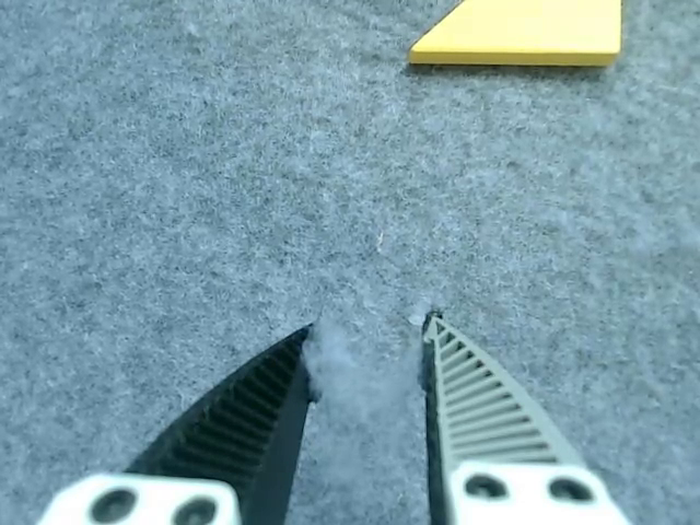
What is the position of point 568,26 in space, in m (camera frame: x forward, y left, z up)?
(0.162, -0.072, 0.077)

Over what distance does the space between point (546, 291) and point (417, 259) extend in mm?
43

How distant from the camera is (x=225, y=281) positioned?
17.5 centimetres

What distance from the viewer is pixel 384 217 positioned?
0.561 ft

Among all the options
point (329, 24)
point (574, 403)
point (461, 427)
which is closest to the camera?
point (461, 427)

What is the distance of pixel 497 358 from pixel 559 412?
2.5 cm

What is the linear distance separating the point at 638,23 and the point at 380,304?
13.0cm

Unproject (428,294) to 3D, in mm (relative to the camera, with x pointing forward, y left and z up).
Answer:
(166, -27, -11)

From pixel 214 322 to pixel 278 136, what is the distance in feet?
0.230

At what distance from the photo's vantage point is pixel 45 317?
0.591 ft

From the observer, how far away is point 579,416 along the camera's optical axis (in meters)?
0.158

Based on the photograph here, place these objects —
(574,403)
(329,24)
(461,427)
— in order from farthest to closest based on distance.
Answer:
(329,24), (574,403), (461,427)

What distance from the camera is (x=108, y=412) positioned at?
174mm

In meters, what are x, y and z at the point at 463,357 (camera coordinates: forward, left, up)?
(0.116, -0.027, -0.022)

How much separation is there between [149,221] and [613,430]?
0.563 feet

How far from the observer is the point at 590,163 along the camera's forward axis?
0.542ft

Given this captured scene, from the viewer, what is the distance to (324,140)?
17.6cm

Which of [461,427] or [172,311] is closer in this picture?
[461,427]

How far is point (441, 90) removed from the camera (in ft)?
0.569

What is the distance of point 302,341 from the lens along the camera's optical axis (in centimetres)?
13.1

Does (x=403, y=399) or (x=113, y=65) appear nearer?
(x=403, y=399)

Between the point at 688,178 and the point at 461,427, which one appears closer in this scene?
the point at 461,427
